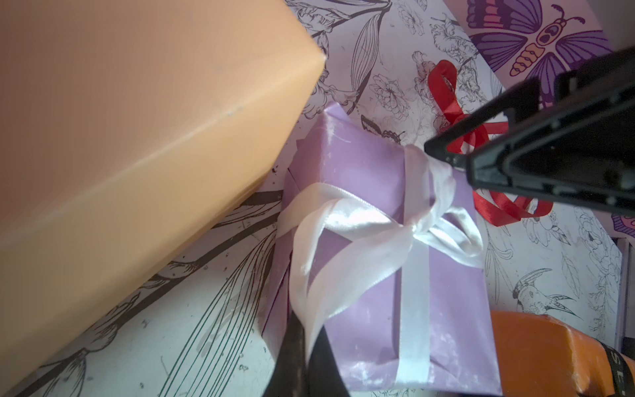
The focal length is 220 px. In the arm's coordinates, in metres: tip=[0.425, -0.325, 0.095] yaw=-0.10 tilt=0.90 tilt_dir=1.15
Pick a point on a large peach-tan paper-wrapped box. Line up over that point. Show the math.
Large peach-tan paper-wrapped box: at (155, 95)
Going straight down, the gripper lands at: (269, 307)
Offset right in the image: about -0.056 m
Offset up in the image: about 0.048 m
Image right, in the arm's axes = (cos(yaw), sin(yaw)) = (cos(-0.10), sin(-0.10)) = (0.995, -0.100)
Image up, in the arm's axes = (-sin(yaw), cos(yaw)) = (0.100, 0.995)
Move = offset right * image right + offset up * image up = -0.056 * (0.995, -0.100) + 0.048 * (0.100, 0.995) = (-0.051, 0.053) m
Goal = tip + move = (0.425, -0.325) + (-0.051, 0.053) = (0.374, -0.272) m
Distance to move = sqrt((-0.051)^2 + 0.053^2) = 0.074 m
Lined up before moving (within 0.02 m)? 0.074 >= 0.02, so no
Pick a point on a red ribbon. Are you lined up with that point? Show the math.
Red ribbon: at (510, 211)
Going straight down, the gripper lands at: (269, 307)
Offset right in the image: about 0.321 m
Offset up in the image: about 0.100 m
Image right, in the arm's axes = (cos(yaw), sin(yaw)) = (cos(-0.10), sin(-0.10)) = (0.995, -0.100)
Image up, in the arm's axes = (-sin(yaw), cos(yaw)) = (0.100, 0.995)
Move = offset right * image right + offset up * image up = 0.321 * (0.995, -0.100) + 0.100 * (0.100, 0.995) = (0.329, 0.067) m
Goal = tip + move = (0.425, -0.325) + (0.329, 0.067) = (0.754, -0.258) m
Distance to move = sqrt(0.329^2 + 0.067^2) = 0.336 m
Lined up (within 0.02 m)? 0.336 >= 0.02, so no
